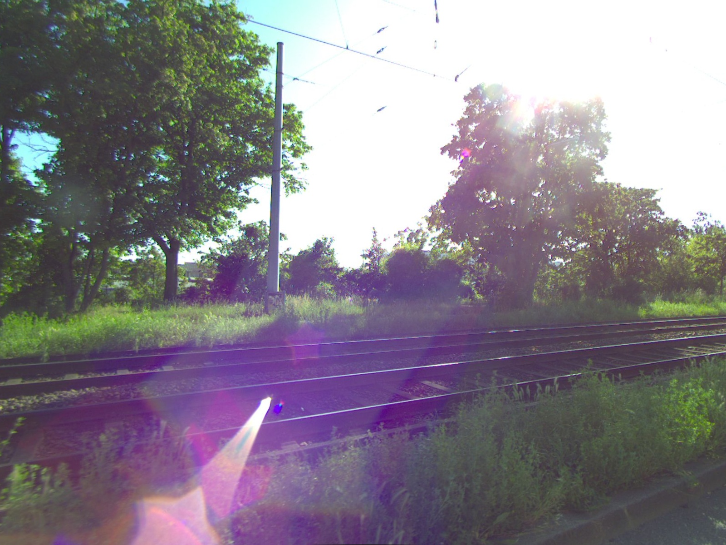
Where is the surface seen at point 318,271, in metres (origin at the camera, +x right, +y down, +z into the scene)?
(-2.81, -0.03, 28.14)

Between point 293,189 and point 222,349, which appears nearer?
point 222,349

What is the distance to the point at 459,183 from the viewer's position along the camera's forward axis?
24811 millimetres

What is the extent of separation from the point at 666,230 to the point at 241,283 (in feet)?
125

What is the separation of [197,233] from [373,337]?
18403mm

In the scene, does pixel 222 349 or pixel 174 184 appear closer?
pixel 222 349

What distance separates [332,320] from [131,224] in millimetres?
8175

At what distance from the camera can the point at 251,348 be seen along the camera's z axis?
28.1 feet

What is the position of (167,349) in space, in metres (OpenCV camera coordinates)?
(-3.66, 1.39, 8.39)

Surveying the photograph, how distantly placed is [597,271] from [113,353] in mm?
40206

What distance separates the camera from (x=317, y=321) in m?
10.8

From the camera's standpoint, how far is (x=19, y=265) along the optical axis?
24.9 m

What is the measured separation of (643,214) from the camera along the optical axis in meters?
40.2

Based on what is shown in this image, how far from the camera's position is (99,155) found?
14004 mm

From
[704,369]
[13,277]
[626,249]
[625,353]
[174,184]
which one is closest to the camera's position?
[704,369]

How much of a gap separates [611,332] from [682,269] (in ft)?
145

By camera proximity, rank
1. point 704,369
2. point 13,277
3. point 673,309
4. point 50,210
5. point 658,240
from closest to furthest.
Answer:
point 704,369, point 50,210, point 673,309, point 13,277, point 658,240

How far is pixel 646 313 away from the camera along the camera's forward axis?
17.1 m

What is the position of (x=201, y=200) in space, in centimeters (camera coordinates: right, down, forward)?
(-732, -313, 2035)

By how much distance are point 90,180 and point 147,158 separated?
297cm

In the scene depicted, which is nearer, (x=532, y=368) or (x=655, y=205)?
(x=532, y=368)

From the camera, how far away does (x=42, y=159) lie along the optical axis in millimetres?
13337

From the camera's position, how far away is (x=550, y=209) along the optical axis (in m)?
25.5
